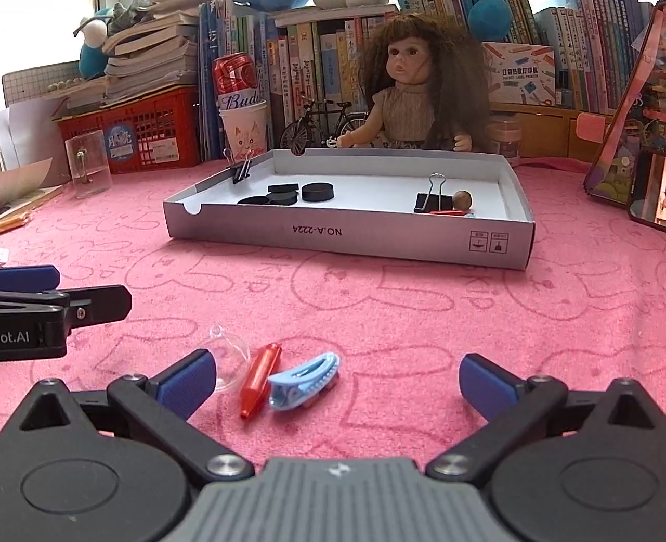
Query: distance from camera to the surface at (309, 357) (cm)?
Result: The depth is 19.3 centimeters.
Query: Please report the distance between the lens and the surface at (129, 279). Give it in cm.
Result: It's 27.5 centimeters away.
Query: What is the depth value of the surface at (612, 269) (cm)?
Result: Its depth is about 23.9 centimeters.
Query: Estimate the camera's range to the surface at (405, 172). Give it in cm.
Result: Maybe 47.0 centimeters.
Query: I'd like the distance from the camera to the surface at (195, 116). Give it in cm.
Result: The surface at (195, 116) sits about 64.9 centimeters away.
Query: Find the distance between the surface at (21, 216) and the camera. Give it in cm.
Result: Depth: 45.0 centimeters.
